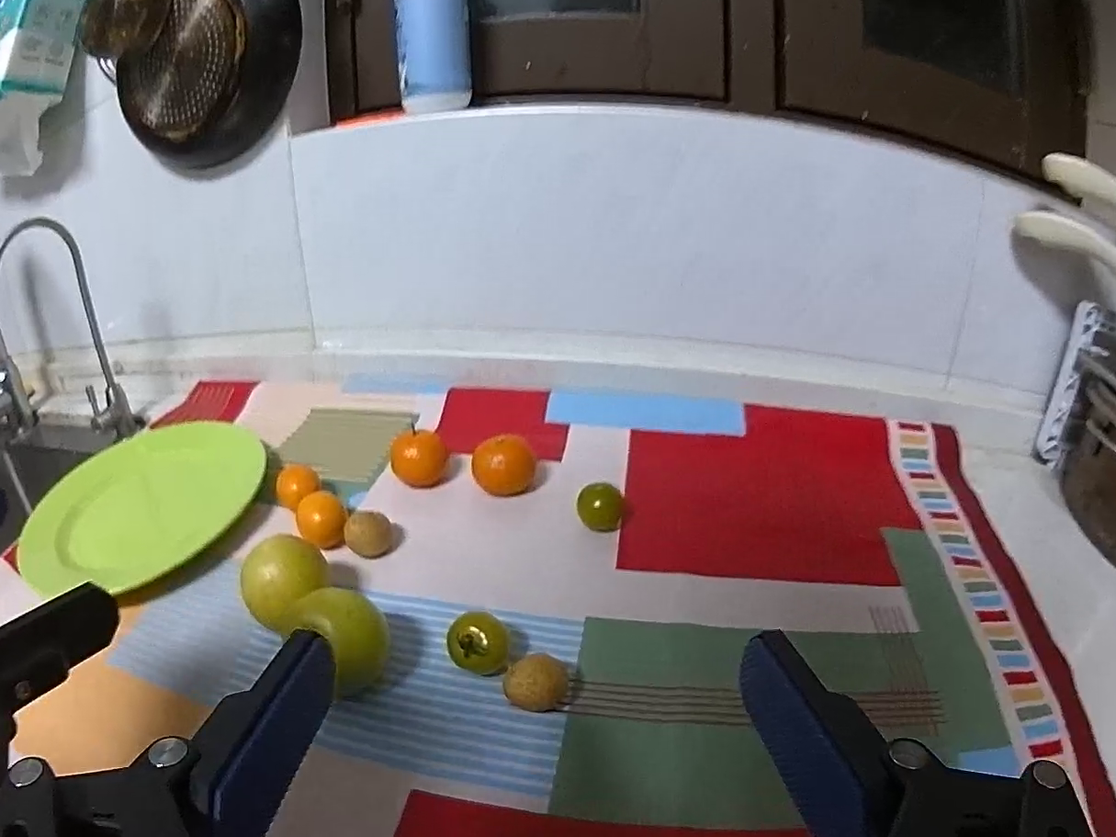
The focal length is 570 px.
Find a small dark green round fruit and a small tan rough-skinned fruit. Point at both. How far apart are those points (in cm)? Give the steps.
Small dark green round fruit: pixel (475, 639), depth: about 24.1 cm
Small tan rough-skinned fruit: pixel (536, 684), depth: about 22.3 cm
Offset in the image plane: about 3.1 cm
Depth offset = 24.1 - 22.3 = 1.8 cm
Distance = sqrt(offset in the image plane^2 + depth offset^2) = sqrt(3.1^2 + 1.8^2) = 3.6 cm
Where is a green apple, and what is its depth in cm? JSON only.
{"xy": [337, 614], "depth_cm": 22.5}
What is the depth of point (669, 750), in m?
0.21
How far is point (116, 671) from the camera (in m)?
0.23
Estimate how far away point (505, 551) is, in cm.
32.7
